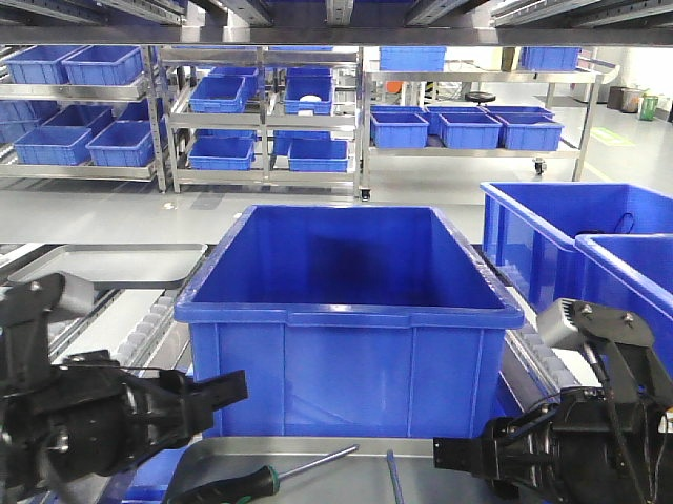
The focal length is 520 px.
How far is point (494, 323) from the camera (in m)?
0.51
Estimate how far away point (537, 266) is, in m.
0.90
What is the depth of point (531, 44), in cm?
100.1
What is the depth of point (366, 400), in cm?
55.9
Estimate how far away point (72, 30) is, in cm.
100.8
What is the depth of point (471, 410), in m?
0.56
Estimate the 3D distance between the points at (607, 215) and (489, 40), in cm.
50.7
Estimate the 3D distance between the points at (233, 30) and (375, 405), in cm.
79.0
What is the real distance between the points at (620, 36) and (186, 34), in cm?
83.8
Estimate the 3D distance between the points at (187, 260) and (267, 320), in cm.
71.2
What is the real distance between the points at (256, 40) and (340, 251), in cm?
44.3
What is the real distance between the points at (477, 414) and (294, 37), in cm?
77.7
